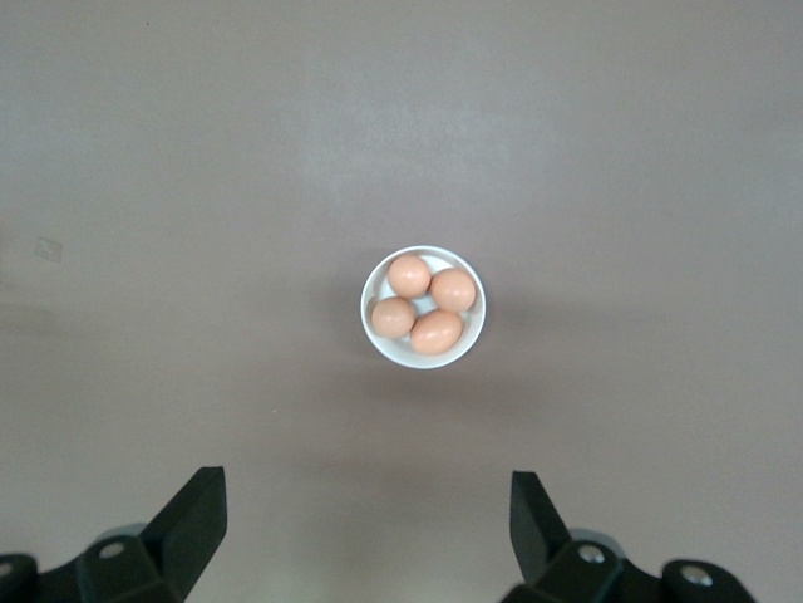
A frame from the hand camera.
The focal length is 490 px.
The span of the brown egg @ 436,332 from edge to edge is 4.7 centimetres.
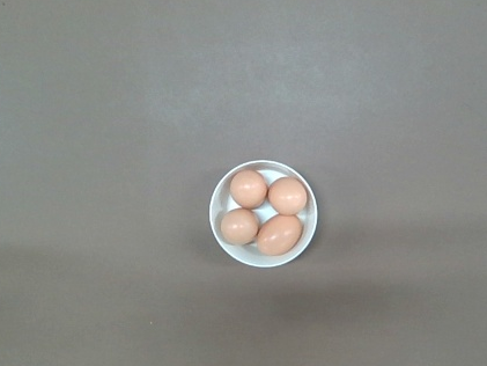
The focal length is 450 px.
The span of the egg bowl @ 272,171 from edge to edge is 11.9 centimetres.
